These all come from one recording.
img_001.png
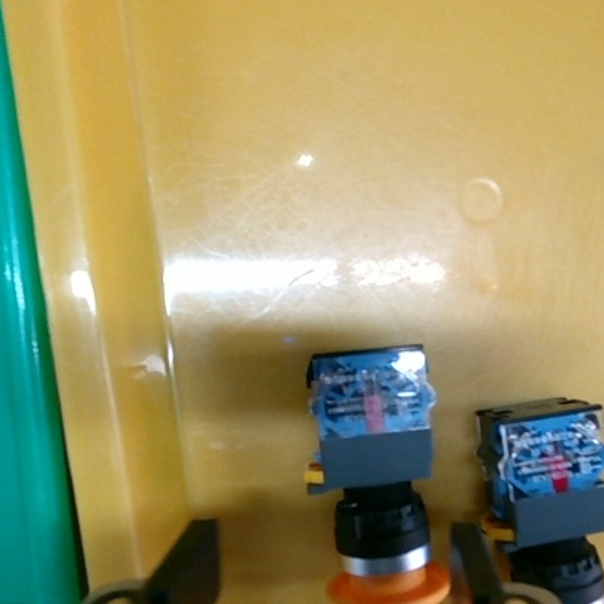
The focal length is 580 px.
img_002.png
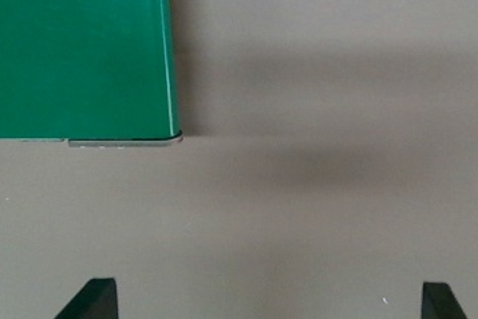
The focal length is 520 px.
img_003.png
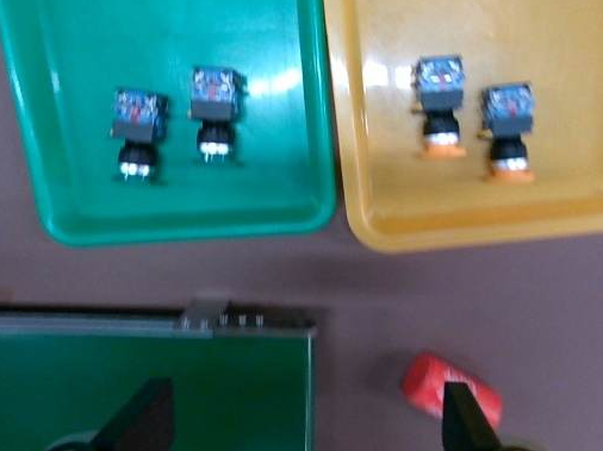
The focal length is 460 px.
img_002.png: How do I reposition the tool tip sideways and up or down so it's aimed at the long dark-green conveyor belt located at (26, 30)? 184mm to the left and 90mm up
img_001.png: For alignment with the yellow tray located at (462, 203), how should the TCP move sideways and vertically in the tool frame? 41mm to the right and 101mm up
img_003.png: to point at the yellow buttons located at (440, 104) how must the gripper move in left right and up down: 89mm to the right and 131mm up
